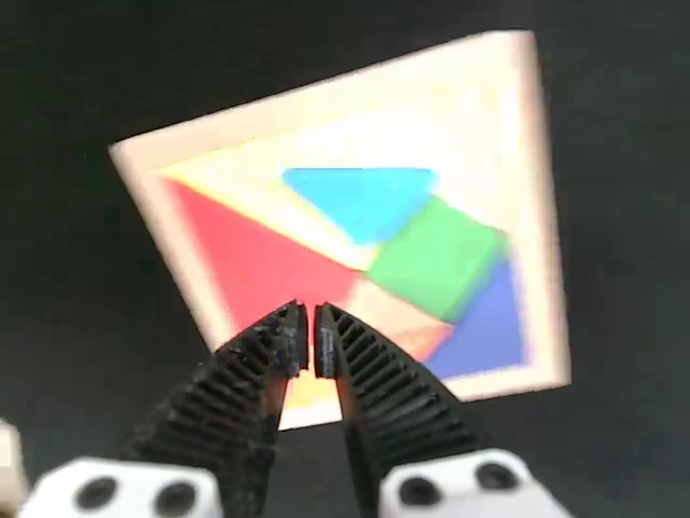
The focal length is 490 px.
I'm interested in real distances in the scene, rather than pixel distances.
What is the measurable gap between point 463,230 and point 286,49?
8.1 cm

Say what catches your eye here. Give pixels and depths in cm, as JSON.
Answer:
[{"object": "wooden tray", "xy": [547, 216], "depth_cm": 16.6}]

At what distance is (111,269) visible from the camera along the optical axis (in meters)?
0.174

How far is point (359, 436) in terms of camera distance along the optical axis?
0.293ft

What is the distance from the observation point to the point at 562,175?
16.3cm

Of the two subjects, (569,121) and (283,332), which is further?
(569,121)

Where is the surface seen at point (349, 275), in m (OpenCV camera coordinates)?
(0.004, 0.009, 0.173)

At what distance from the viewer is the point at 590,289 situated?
0.594 ft

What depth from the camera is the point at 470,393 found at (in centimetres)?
19.7

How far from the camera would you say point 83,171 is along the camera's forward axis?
0.159 meters

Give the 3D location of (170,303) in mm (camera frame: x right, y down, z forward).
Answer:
(-62, 19, 181)

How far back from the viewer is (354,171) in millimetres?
158

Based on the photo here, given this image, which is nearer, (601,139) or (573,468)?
(601,139)

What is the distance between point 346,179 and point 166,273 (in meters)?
0.073

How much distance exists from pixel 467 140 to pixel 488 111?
0.010m

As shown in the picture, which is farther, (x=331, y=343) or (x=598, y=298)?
(x=598, y=298)

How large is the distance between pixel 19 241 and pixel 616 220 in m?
0.205

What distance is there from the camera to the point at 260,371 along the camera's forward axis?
105 mm
